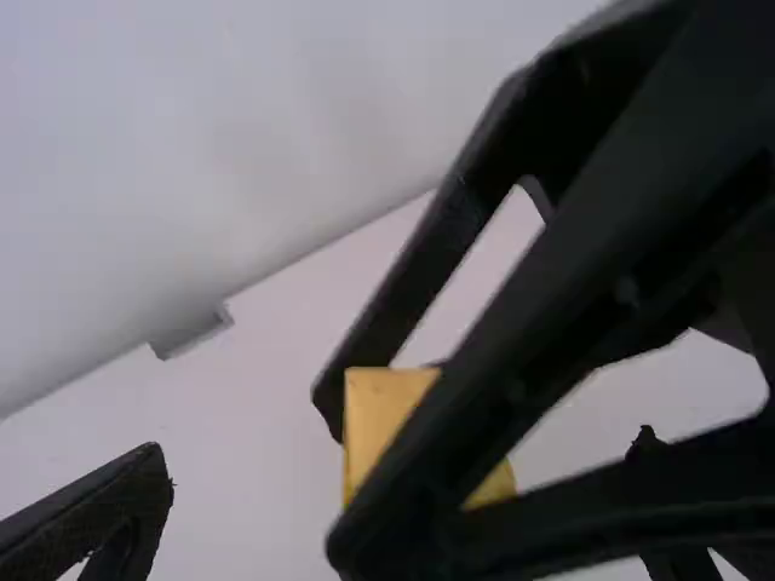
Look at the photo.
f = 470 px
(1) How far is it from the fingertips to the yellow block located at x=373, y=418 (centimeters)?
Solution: ~2 cm
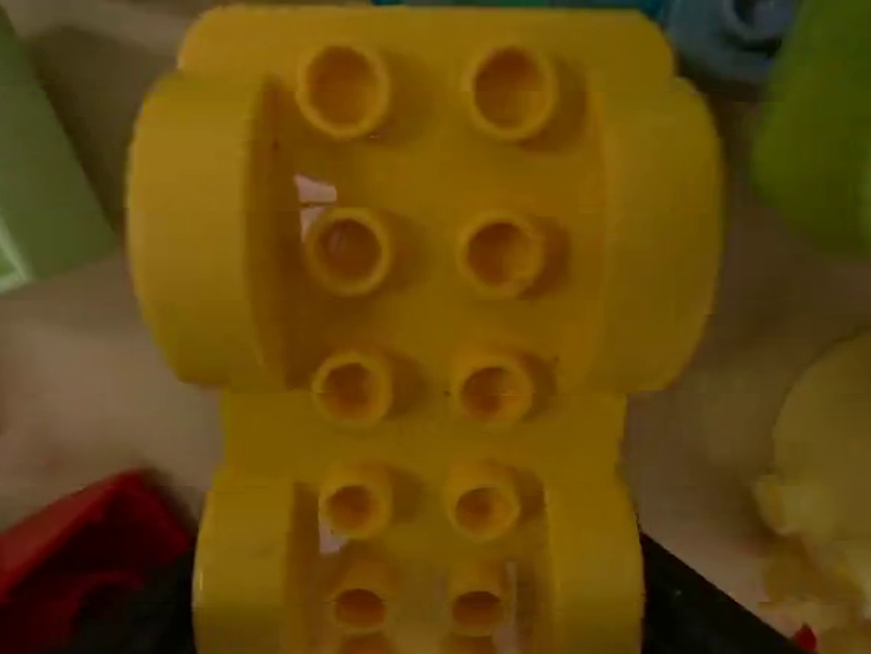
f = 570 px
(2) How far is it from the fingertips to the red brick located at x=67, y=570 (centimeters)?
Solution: ~6 cm
